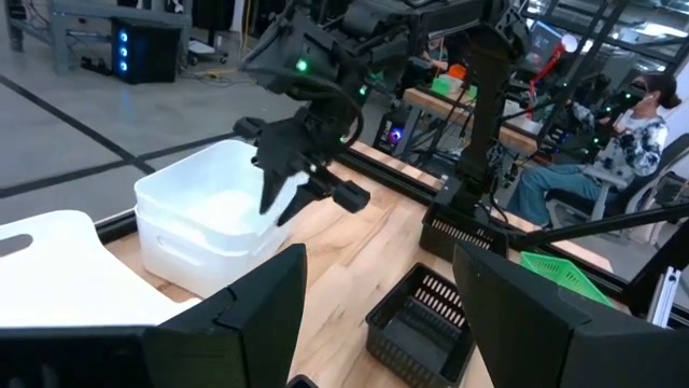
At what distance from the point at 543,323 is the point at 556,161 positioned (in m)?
2.591

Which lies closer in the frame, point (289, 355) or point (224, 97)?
point (289, 355)

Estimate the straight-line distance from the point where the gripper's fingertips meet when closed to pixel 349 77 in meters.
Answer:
0.283

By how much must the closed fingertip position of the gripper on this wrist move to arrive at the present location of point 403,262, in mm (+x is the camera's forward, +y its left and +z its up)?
(474, -82, -90)

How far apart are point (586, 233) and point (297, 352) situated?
0.603 meters

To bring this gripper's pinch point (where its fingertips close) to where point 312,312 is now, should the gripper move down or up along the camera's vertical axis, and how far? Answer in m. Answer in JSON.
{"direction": "down", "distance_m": 0.125}

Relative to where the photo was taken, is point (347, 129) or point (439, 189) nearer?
point (347, 129)

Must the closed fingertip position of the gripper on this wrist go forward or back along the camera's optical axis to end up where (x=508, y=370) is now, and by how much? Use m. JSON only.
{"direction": "back", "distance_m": 0.033}

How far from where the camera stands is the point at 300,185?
40.6cm

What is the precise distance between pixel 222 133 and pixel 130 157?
79.5 cm

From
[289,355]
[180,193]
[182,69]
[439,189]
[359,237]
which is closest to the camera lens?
[289,355]

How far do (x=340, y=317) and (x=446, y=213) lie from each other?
0.371 metres

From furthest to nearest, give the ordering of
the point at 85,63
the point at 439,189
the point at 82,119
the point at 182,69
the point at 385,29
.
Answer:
1. the point at 182,69
2. the point at 85,63
3. the point at 82,119
4. the point at 439,189
5. the point at 385,29

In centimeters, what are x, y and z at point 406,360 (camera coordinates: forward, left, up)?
(36.7, -6.2, -17.2)

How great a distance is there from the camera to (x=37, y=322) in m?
0.326

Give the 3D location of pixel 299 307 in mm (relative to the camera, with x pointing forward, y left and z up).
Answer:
(94, 13, -30)

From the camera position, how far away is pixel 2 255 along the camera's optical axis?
13.93 inches

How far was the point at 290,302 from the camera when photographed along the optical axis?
0.084 meters

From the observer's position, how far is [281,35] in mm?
324

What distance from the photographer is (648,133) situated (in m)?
1.956

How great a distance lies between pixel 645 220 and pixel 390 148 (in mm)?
2081

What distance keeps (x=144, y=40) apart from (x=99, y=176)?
5.292ft

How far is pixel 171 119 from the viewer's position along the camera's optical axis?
9.082 ft

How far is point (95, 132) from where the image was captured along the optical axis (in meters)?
2.291

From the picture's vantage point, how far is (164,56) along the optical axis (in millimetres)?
3148

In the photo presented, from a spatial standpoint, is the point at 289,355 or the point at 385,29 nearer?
the point at 289,355

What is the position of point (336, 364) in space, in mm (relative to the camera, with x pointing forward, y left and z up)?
(381, 13, -183)
